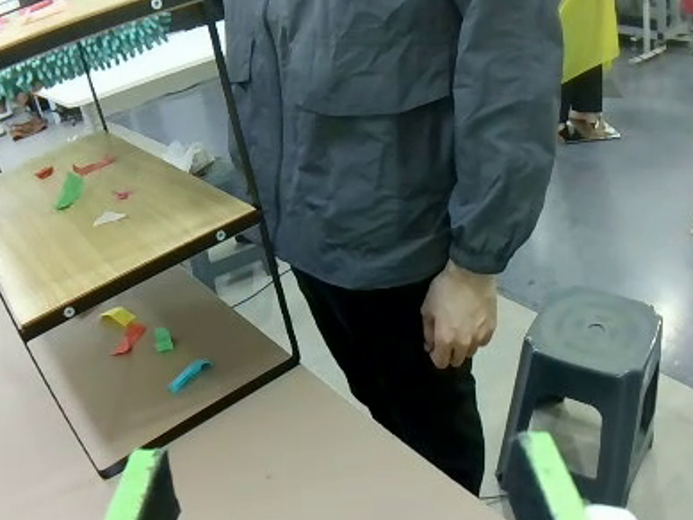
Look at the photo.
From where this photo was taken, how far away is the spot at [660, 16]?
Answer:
Depth: 387.4 cm.
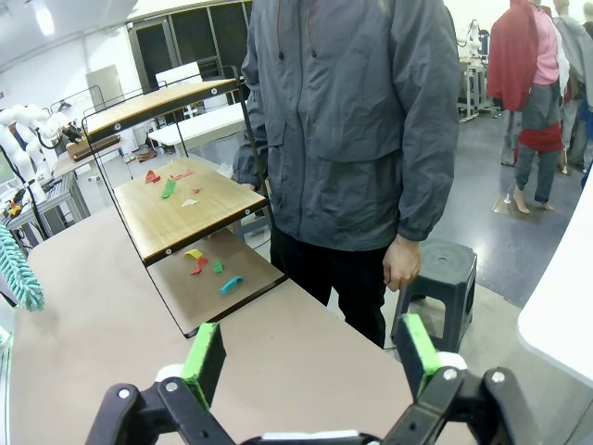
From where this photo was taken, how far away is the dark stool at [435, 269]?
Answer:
Depth: 115.4 cm.
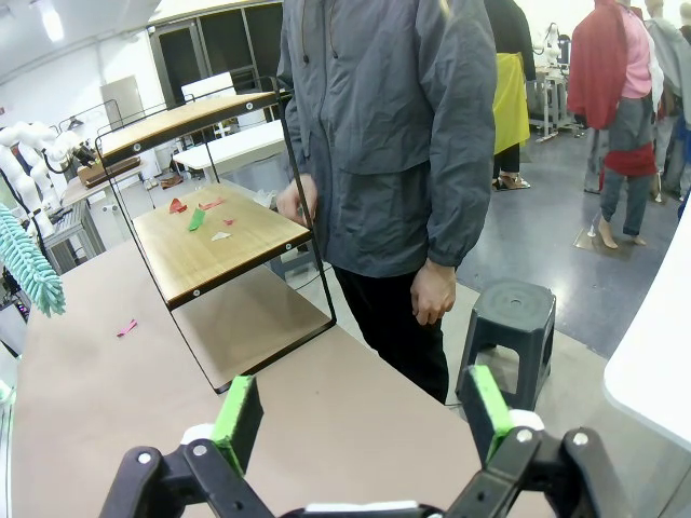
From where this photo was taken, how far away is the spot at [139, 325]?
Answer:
Depth: 67.6 cm.
